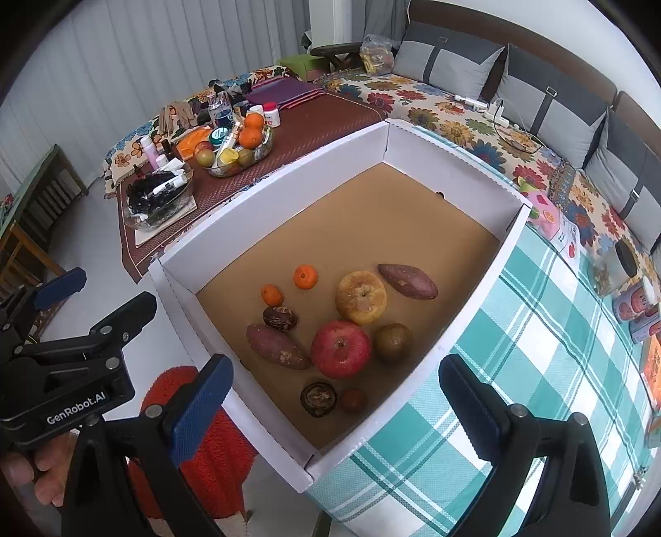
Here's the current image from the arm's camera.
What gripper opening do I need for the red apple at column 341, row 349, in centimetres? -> roughly 6 centimetres
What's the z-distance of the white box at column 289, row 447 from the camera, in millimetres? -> 195 millimetres.
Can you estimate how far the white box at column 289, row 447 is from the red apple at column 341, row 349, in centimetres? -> My estimate is 12 centimetres.
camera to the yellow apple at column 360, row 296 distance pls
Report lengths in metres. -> Maybe 0.30 metres.
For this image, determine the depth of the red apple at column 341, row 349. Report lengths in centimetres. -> Maybe 27 centimetres.
